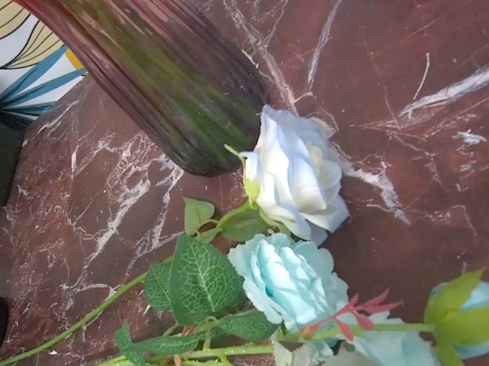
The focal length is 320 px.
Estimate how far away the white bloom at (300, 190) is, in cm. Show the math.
True size ≈ 8.4 cm
Edge pixels: (262, 112), (324, 238)
Apparent size = √((324 − 262)² + (238 − 112)²) = 140 px
Depth = focal length × true size ÷ apparent size = 320 × 8.4 ÷ 140 = 19.2 cm
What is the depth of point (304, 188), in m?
0.181
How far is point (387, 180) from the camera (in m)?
0.213
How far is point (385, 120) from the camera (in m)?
0.226
